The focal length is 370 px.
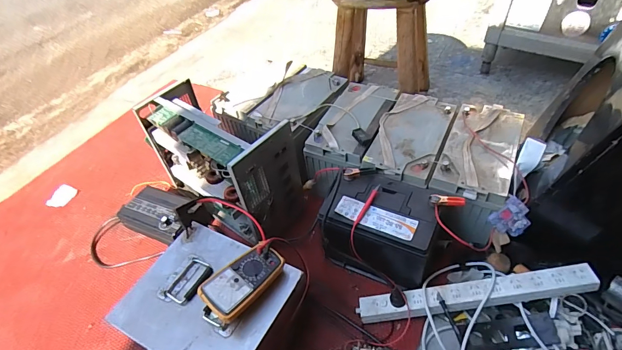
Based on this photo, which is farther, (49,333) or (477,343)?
(49,333)

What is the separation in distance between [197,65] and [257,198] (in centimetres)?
114.6

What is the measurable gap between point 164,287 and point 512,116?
0.94 metres

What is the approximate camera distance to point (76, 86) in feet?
6.10

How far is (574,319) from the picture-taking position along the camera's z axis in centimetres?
75.0

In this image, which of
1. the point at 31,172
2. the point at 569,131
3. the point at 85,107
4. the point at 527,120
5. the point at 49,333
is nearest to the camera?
the point at 49,333

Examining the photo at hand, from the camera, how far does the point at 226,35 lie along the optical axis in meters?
2.03

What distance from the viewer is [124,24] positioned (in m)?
2.28

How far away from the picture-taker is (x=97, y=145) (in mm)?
1391

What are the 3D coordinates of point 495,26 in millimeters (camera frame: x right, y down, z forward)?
(699, -563, 1388)

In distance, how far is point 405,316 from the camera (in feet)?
2.61

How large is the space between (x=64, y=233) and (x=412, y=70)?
1.16 m

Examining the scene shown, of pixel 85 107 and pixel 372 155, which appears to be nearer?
pixel 372 155

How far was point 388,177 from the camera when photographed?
34.62 inches

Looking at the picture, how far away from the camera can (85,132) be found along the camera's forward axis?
62.59 inches

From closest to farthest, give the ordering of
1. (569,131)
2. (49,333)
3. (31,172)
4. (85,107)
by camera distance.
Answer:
(49,333), (569,131), (31,172), (85,107)

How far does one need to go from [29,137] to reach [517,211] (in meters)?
1.83

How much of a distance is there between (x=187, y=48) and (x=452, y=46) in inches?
52.65

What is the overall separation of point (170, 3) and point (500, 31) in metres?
2.08

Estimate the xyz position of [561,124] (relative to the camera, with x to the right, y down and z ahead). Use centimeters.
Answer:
(71.9, -14.4, 104.7)

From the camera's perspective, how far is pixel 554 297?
773 millimetres

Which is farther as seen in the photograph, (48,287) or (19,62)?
(19,62)

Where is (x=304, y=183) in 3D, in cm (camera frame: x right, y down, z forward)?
(-1.7, 2.3, 100.7)
